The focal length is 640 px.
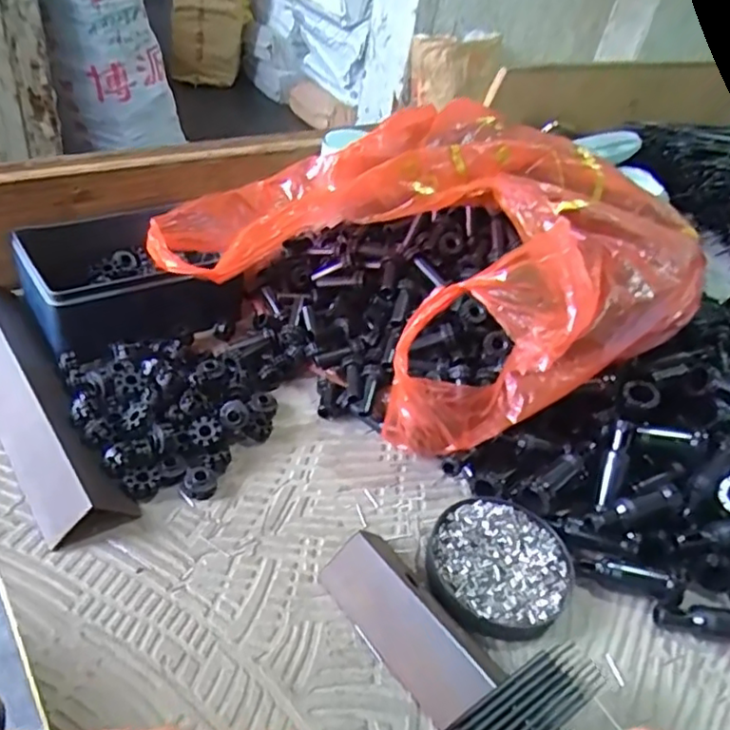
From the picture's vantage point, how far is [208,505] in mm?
384

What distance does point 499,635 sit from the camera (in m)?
0.345

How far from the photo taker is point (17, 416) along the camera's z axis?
40.4 centimetres

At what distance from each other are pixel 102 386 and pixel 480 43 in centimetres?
258.4

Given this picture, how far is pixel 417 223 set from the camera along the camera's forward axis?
518 millimetres

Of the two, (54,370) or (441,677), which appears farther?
(54,370)

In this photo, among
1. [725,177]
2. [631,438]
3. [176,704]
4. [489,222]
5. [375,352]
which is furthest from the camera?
[725,177]

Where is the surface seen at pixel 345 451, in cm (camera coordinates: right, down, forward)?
(-1.3, 5.9, 43.9)

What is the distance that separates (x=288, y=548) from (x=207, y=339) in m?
0.200

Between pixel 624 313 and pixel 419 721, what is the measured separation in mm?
279

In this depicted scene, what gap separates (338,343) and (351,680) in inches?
9.09

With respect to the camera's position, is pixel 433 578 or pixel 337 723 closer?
pixel 337 723

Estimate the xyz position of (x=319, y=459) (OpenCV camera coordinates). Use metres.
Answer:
(-0.030, 0.064, 0.428)

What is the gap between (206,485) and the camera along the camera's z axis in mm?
384

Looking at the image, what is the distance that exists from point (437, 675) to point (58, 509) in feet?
0.733

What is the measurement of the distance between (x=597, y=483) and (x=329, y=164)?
311 mm

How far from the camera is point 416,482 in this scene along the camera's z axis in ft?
1.399

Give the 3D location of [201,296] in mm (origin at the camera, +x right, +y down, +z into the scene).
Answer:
(-122, -51, 476)

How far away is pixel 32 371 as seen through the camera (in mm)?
426

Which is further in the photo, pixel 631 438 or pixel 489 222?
pixel 489 222

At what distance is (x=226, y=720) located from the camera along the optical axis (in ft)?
0.970

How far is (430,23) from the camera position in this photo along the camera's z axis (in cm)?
251.2

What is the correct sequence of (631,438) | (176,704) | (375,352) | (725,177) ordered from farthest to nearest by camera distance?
(725,177)
(375,352)
(631,438)
(176,704)
